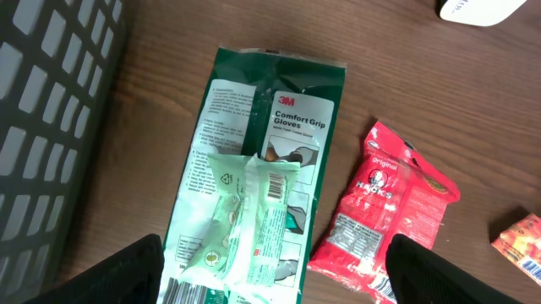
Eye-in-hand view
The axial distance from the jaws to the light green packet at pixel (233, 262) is 3 in.
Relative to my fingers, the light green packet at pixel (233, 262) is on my left.
